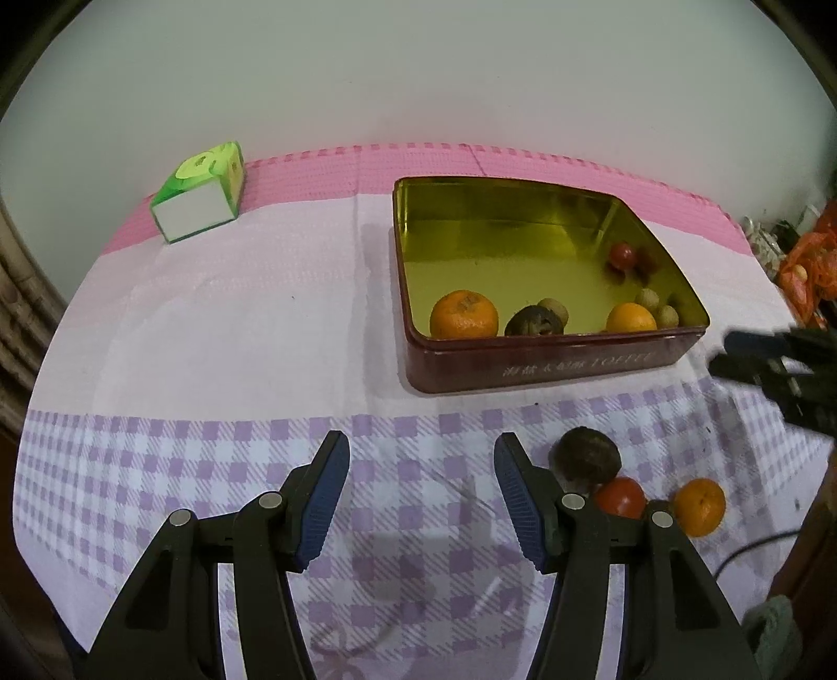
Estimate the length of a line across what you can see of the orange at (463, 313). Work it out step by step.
Real span ≈ 4.0 cm
Edges: (430, 315), (497, 312)
Span in pixels = √((497 - 430)² + (315 - 312)²) = 67 px
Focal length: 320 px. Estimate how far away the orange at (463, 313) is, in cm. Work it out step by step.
Depth = focal length × real span / span in pixels = 320 × 4.0 / 67 = 19.1 cm
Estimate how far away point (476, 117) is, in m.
0.366
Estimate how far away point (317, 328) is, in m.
0.214
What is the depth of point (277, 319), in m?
0.217
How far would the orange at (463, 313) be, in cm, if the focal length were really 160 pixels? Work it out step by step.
Depth = focal length × real span / span in pixels = 160 × 4.0 / 67 = 9.6 cm
